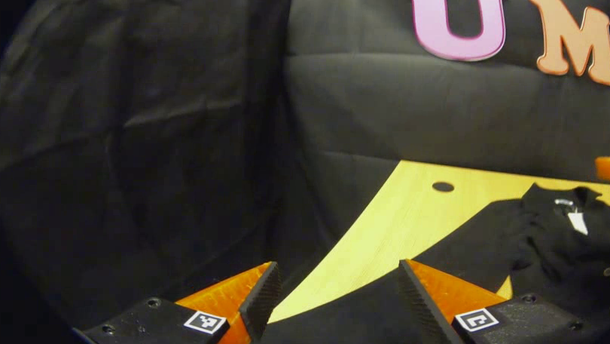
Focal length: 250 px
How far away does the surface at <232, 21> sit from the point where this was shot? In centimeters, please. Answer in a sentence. The depth of the surface at <232, 21> is 45.8 centimeters.
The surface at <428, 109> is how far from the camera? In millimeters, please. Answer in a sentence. The distance between the lens and the surface at <428, 109> is 571 millimeters.
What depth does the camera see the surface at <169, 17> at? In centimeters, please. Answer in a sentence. The surface at <169, 17> has a depth from the camera of 31.9 centimeters.
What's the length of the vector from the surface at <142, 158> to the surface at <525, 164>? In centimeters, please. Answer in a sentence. The surface at <525, 164> lies at a distance from the surface at <142, 158> of about 91.9 centimeters.
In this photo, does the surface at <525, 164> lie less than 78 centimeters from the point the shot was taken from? Yes
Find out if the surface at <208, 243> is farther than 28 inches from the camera No
